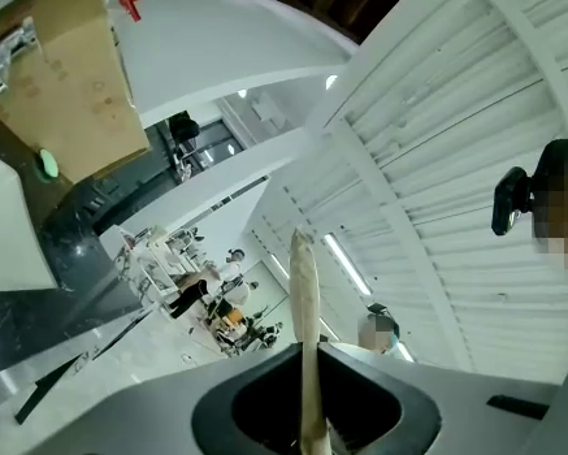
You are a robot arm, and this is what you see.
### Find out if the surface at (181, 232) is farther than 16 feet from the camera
yes

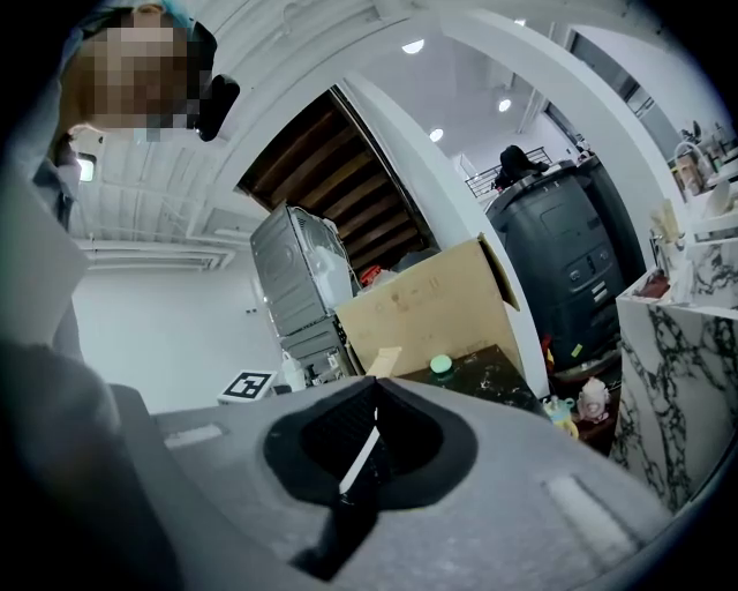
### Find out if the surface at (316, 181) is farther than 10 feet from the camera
no

